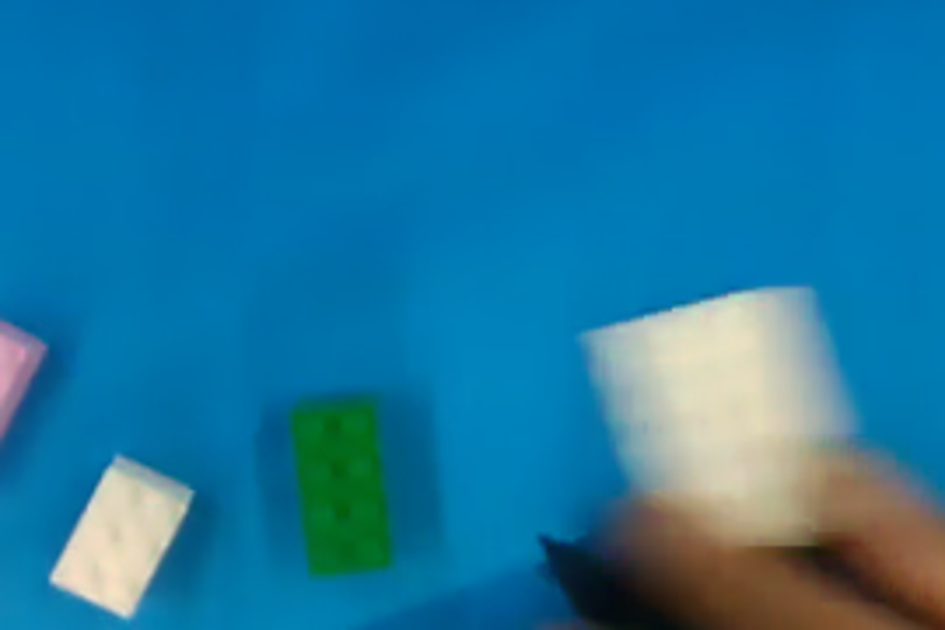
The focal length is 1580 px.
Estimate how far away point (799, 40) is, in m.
0.292
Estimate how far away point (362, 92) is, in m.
0.292
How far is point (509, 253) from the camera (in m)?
0.296
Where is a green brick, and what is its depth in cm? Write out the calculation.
Pixel: (330, 428)
Edges: (332, 404), (351, 571)
Span in pixels = sqrt((351 - 332)^2 + (571 - 404)^2) = 168 px
Real span ≈ 3.1 cm
Depth = focal length * real span / span in pixels = 1580 * 3.1 / 168 = 29.2 cm
